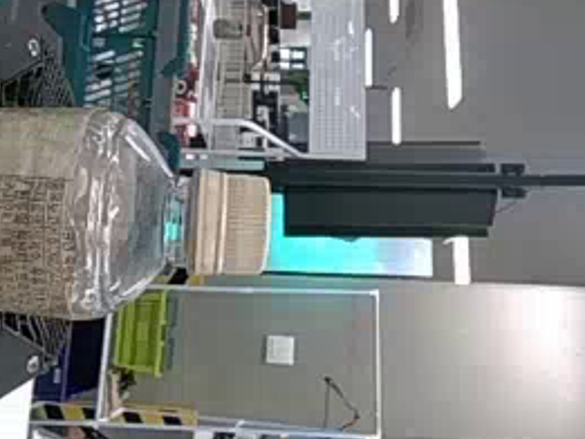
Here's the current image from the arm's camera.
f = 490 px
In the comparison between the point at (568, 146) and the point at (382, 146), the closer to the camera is the point at (382, 146).
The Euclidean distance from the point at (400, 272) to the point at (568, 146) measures 1.27 metres.
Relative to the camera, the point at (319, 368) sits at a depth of 2.25 metres.
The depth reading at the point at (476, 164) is 1.68 metres.
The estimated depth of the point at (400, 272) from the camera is 2.37 metres.
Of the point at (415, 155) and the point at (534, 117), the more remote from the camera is the point at (534, 117).
